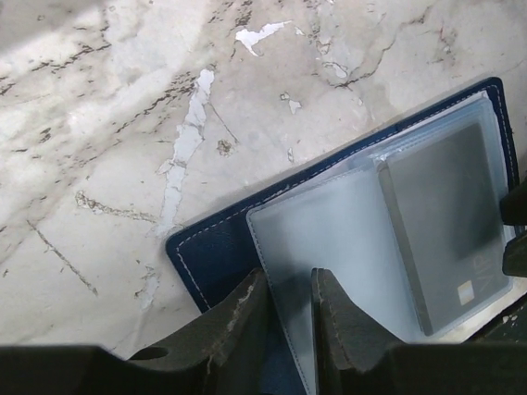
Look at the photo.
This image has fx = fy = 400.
end effector approach distance the dark grey credit card at (446, 223) - 0.04 metres
the dark grey credit card at (446, 223) left/right from fingers - 0.07 metres right
